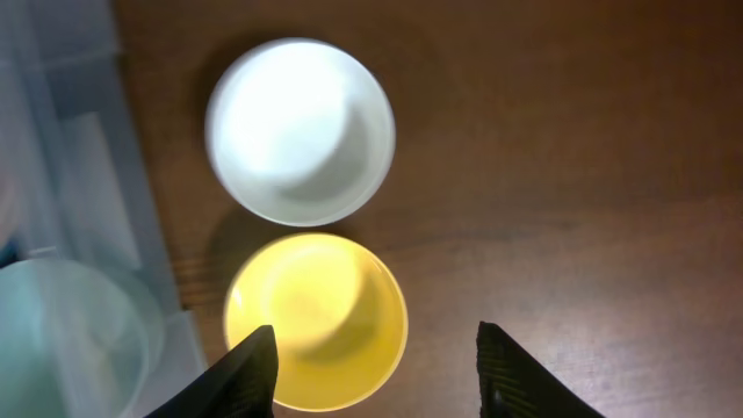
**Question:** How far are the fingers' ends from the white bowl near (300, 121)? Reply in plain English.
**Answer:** Estimated at 22.4 cm.

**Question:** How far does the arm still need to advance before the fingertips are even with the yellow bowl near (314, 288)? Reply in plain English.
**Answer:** About 16.9 cm.

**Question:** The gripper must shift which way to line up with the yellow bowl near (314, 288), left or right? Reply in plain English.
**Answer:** Pretty sure it's left.

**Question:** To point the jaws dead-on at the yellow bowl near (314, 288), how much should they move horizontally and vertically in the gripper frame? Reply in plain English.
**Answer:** Move the gripper 4.3 cm left and 10.8 cm down.

